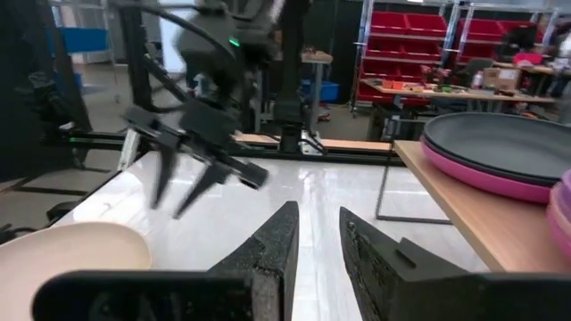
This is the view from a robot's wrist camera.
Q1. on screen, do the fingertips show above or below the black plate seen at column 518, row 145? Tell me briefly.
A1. The fingertips appear below the black plate seen at column 518, row 145 in the image.

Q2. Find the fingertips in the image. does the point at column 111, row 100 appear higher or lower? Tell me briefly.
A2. In the image, the point at column 111, row 100 appears higher than the fingertips.

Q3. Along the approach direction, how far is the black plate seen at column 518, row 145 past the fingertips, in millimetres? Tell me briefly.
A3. 261 millimeters in the pointing direction.

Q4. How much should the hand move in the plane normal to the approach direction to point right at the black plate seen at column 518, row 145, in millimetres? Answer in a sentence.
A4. The alignment correction needed for the black plate seen at column 518, row 145 in the gripper's frame is 291 millimeters to the right and 55 millimeters down.

